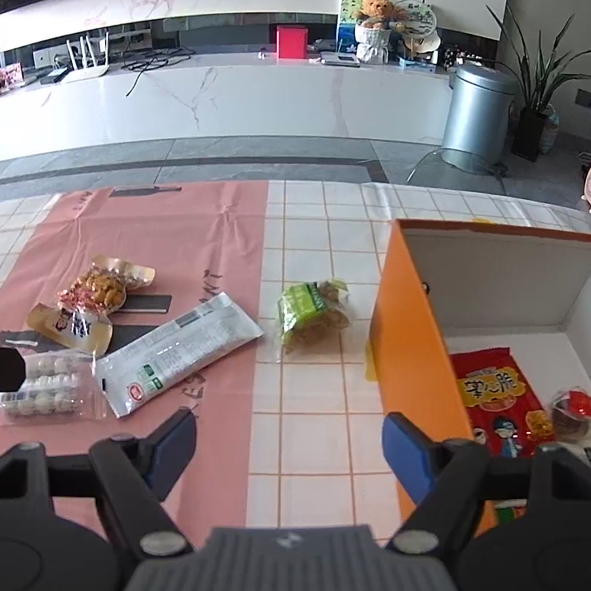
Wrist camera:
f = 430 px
Tell me which is smaller in real life, the green packet at (x=311, y=310) or the grey bin at (x=483, y=92).
green packet

For reaching the orange box at (x=575, y=315), does the grey bin at (x=483, y=92) go up or down in the picture?
down

Toward which side of the frame must the green packet at (x=311, y=310) be moved to get to the red cartoon-printed snack packet at (x=508, y=418)? Say left or right.
right

Against the grey bin at (x=483, y=92), is the green packet at (x=311, y=310) positioned right or left in this shot?
left

The spot occupied by the orange box at (x=575, y=315) is where the red cartoon-printed snack packet at (x=508, y=418) needs to end up; what move in the camera's left/right, up/down and forward/back directions gets it there? I need it in centimetres. Use signs: + is right and up and forward.
12.1, 7.7, 7.6

Which vertical direction in the frame gets the green packet at (x=311, y=310) over to the grey bin at (x=483, y=92)?
up

The red cartoon-printed snack packet at (x=508, y=418) stays put while the grey bin at (x=483, y=92) is moved to it. Is that move closer to the camera or farther from the camera?
closer

To end up at the green packet at (x=311, y=310), does the grey bin at (x=483, y=92) have to move farther from the camera or closer to it?
closer

